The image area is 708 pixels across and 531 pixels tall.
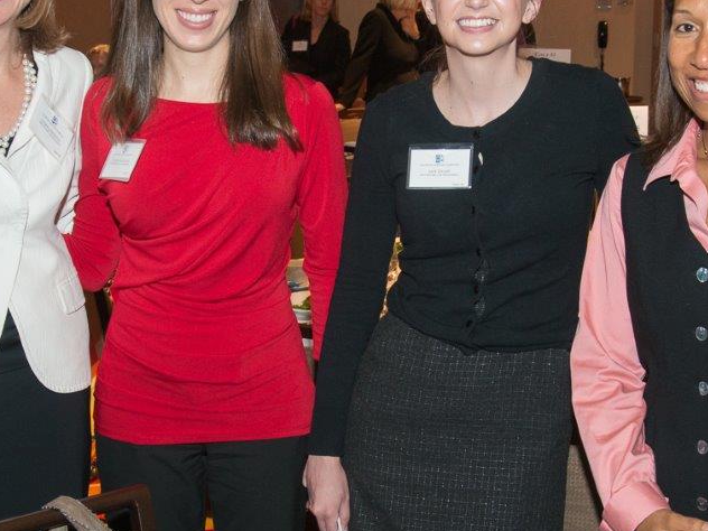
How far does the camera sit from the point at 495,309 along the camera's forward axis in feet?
5.73

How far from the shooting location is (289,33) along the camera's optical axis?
951cm

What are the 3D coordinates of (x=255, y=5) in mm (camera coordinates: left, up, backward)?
(184, 490, -2032)

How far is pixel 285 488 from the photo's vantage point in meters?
1.98

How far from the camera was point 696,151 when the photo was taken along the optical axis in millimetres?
1668

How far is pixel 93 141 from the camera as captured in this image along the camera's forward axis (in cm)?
203

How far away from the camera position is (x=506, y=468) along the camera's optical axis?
1.72 m

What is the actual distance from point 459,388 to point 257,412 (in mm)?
402

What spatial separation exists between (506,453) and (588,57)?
363 inches

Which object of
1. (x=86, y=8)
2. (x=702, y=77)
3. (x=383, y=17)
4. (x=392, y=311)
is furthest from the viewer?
(x=86, y=8)

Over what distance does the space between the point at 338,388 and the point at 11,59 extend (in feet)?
2.86

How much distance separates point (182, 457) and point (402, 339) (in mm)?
466

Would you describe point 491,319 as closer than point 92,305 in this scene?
Yes

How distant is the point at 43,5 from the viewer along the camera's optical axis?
2.04 m

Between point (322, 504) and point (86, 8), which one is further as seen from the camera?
point (86, 8)

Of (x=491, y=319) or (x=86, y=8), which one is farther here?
(x=86, y=8)

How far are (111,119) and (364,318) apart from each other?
60cm

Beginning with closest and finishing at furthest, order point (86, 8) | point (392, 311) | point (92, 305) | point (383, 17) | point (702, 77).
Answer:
point (702, 77) → point (392, 311) → point (92, 305) → point (383, 17) → point (86, 8)

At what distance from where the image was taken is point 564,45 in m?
10.4

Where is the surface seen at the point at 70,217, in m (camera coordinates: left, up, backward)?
(0.57, 0.10, -2.18)

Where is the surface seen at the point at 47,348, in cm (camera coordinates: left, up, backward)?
(54, -15, -192)

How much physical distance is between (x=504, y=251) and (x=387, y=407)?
1.06 ft

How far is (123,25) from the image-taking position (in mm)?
2041
